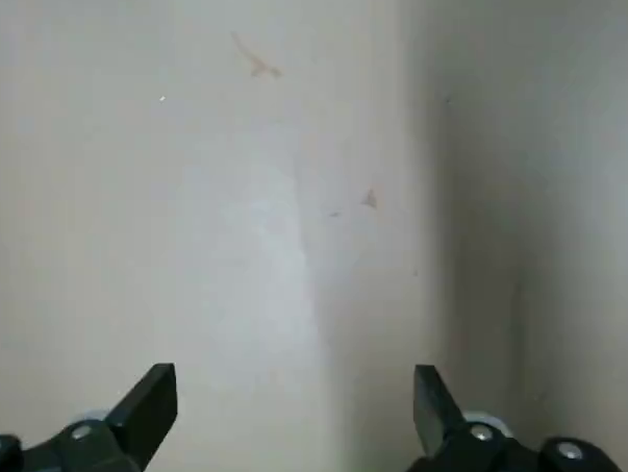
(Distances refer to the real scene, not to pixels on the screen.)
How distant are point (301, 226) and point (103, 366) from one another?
0.377 meters

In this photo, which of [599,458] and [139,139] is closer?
[599,458]

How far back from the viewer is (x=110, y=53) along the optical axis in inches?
18.98

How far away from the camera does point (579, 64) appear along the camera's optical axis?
0.416 metres

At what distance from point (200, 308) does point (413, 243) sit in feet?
0.978

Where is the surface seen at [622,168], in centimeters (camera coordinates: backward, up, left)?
(-43.5, 7.4, -33.8)

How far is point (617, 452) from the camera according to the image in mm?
522

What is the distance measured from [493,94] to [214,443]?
0.610 meters

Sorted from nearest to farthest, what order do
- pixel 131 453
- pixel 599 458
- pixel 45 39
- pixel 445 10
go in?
1. pixel 599 458
2. pixel 131 453
3. pixel 445 10
4. pixel 45 39

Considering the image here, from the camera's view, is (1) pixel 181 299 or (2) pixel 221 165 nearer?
(2) pixel 221 165

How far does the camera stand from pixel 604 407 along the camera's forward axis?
508 millimetres

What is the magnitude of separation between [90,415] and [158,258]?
0.299 metres

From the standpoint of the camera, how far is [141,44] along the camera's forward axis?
0.474 metres

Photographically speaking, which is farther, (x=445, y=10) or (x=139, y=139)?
(x=139, y=139)

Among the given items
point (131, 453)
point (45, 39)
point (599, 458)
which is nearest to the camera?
point (599, 458)

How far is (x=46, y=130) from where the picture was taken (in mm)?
519

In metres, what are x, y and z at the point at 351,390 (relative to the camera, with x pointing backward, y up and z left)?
(-0.553, -0.213, -0.052)

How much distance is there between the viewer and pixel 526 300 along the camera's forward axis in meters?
0.487

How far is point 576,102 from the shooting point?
1.394 ft

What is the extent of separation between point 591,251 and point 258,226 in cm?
39.6

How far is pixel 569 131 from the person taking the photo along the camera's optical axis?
17.06 inches

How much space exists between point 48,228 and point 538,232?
24.93 inches

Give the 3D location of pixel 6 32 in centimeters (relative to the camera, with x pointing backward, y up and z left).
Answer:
(-49.3, 24.6, 37.1)
